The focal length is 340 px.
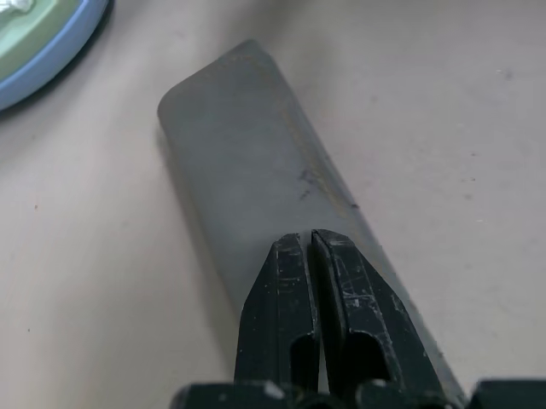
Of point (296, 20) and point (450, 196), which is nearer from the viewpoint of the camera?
point (450, 196)

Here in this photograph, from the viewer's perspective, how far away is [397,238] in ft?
0.42

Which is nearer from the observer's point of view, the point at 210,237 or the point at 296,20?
the point at 210,237

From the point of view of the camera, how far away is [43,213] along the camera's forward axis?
0.17m

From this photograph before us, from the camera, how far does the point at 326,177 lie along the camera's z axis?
0.11 metres

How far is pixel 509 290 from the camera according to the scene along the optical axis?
117mm

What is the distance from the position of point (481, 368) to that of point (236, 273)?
0.293 ft

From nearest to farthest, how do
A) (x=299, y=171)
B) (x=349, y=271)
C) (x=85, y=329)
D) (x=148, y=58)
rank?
(x=349, y=271), (x=299, y=171), (x=85, y=329), (x=148, y=58)

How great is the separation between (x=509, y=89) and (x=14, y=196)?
241 mm

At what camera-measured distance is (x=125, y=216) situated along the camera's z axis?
0.16m

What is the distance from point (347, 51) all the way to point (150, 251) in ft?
0.42

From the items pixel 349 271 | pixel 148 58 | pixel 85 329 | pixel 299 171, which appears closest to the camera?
pixel 349 271

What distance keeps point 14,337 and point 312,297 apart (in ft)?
0.52

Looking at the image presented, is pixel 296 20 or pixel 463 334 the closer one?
pixel 463 334

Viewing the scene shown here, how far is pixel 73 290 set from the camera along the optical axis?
0.15m

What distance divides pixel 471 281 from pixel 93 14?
0.24m

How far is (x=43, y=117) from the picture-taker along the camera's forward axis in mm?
185

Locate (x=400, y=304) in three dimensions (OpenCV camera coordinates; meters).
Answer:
(0.025, 0.019, 0.066)

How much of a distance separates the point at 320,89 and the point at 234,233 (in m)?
0.08

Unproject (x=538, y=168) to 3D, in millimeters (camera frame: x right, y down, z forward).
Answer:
(102, -15, 127)

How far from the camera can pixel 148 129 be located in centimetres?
16.8

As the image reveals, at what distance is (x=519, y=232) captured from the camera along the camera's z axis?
122mm

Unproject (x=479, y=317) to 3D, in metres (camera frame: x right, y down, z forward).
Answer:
(0.073, 0.039, 0.117)
